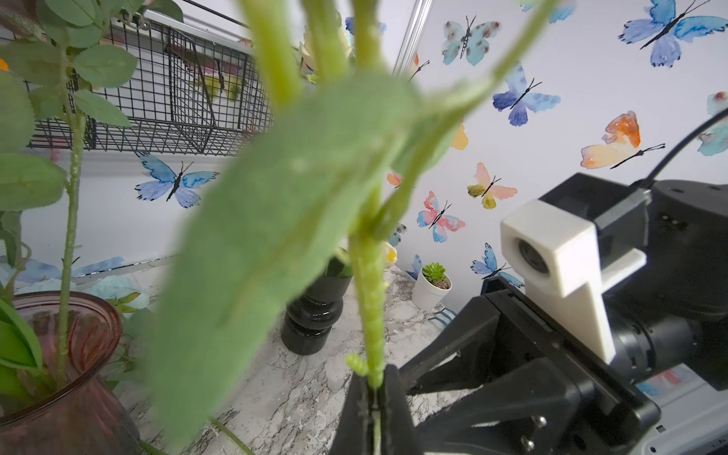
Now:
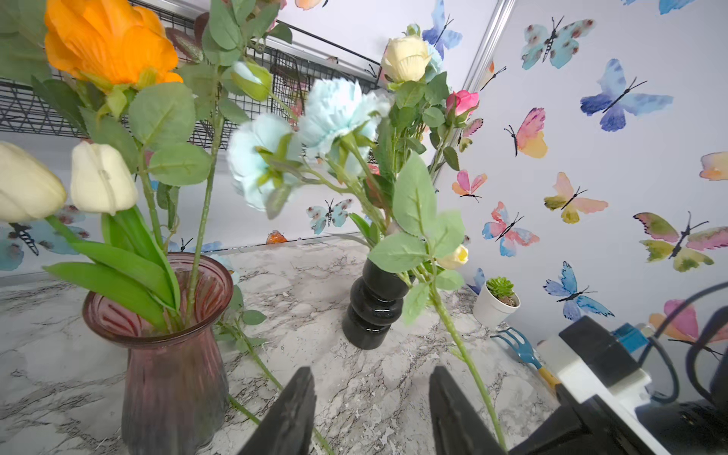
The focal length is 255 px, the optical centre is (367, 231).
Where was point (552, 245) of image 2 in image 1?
[475, 229]
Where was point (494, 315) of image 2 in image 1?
[430, 299]
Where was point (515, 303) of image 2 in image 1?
[448, 285]
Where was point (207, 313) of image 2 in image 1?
[88, 362]
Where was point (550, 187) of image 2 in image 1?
[471, 176]
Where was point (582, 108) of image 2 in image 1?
[494, 104]
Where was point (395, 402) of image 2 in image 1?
[340, 403]
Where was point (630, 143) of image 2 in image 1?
[531, 137]
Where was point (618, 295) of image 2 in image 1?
hidden
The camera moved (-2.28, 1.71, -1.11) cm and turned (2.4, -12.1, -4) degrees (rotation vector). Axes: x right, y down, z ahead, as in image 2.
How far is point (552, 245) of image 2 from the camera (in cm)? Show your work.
In image 1: (475, 229)
Lens distortion: small
Corrected for the turn = (475, 229) rotated by (-2.4, 12.1, 4) degrees = (546, 251)
Parallax in x = 546 - 552 = -6 px, too small to triangulate
Estimated depth ≈ 67.0 cm
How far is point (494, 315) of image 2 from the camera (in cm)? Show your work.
In image 1: (430, 299)
Lens distortion: small
Corrected for the turn = (430, 299) rotated by (-2.4, 12.1, 4) degrees = (487, 323)
Parallax in y = 323 - 315 = 8 px, too small to triangulate
Estimated depth ≈ 63.3 cm
